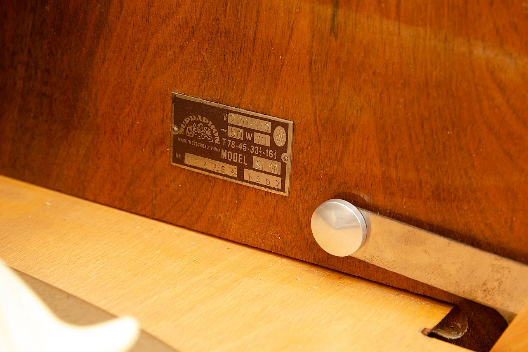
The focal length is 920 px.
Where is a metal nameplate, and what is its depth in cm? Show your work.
Position in the image: (232, 144)
Opposite edges: (173, 121), (290, 166)
Apparent size = √((290 - 173)² + (166 - 121)²) = 125 px
Physical size ≈ 4.8 cm
Depth = focal length · physical size / apparent size = 920 · 4.8 / 125 = 35.3 cm
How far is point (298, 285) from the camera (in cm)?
33.8
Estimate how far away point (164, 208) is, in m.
0.375
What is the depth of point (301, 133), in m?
0.335
